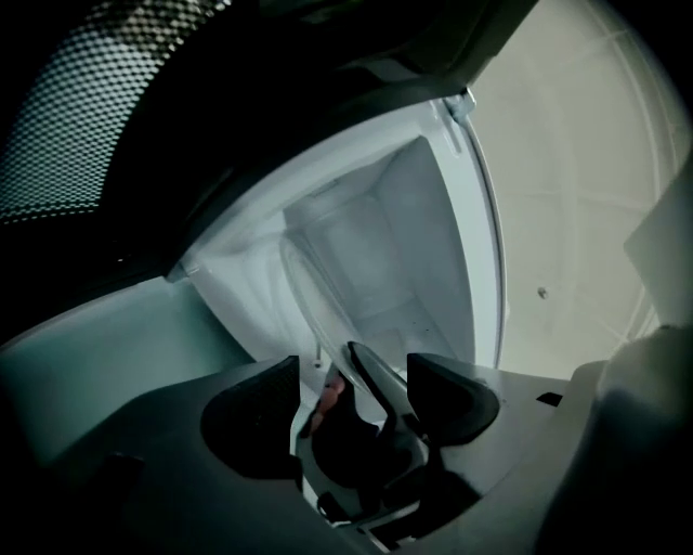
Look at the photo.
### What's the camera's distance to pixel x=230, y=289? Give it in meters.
0.120 m.

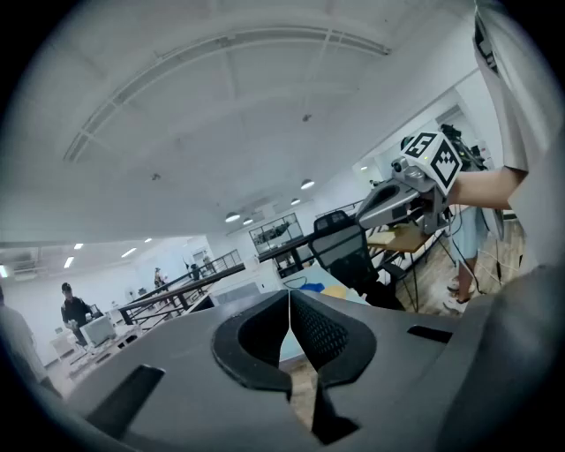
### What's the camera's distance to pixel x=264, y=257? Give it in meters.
1.259 m.

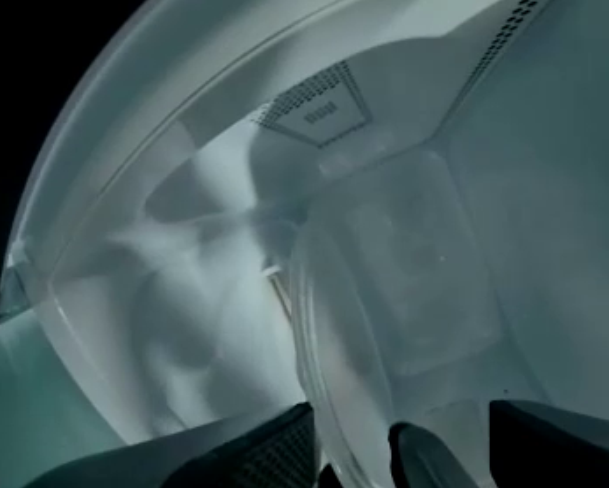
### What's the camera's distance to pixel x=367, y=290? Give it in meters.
0.315 m.

